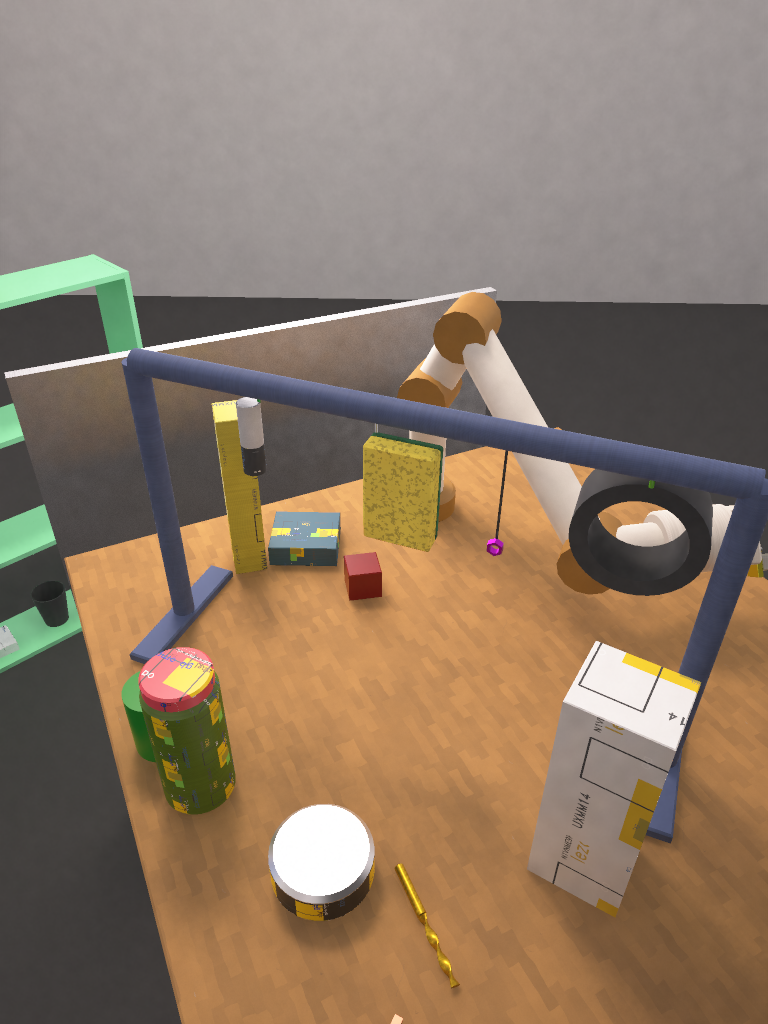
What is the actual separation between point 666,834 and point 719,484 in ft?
1.035

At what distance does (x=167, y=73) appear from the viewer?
11.227 ft

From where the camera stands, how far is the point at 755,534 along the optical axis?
0.546m

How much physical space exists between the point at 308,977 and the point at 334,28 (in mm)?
3668

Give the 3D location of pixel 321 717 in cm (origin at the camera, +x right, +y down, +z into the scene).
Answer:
(-6.2, 20.4, 76.3)

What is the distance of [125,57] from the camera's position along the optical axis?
3.389 meters

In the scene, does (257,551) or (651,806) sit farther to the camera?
(257,551)

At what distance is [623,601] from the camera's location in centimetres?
90.4

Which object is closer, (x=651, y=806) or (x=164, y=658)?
(x=651, y=806)

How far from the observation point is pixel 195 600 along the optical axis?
88.2 centimetres

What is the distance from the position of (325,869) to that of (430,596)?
37.1 cm

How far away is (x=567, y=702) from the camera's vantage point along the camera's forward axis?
1.682 ft

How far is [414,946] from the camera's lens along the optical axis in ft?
1.924

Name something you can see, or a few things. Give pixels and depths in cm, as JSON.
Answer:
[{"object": "can", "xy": [321, 862], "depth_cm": 60.4}]

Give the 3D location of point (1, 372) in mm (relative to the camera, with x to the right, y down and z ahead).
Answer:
(-1631, -595, 3272)

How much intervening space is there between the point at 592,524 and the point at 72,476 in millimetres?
823

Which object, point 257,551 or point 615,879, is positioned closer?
point 615,879

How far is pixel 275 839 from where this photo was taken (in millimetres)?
619
